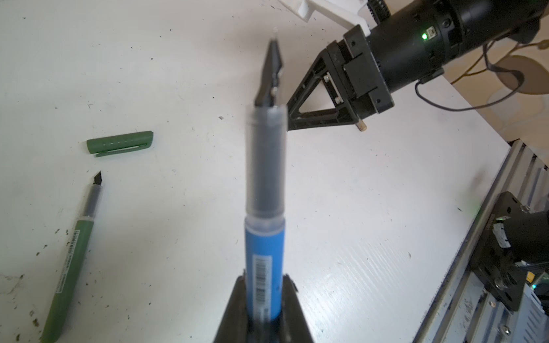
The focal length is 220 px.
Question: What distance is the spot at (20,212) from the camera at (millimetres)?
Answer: Close to 174 millimeters.

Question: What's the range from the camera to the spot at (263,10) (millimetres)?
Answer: 398 millimeters or so.

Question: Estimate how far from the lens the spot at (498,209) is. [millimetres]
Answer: It's about 382 millimeters away.

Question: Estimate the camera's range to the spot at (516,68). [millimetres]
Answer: The spot at (516,68) sits about 493 millimeters away.

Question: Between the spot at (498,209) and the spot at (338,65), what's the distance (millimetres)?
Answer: Approximately 395 millimeters.

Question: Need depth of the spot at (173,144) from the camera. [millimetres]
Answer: Roughly 241 millimeters.

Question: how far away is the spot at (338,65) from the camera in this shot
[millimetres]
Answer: It's 189 millimeters away.

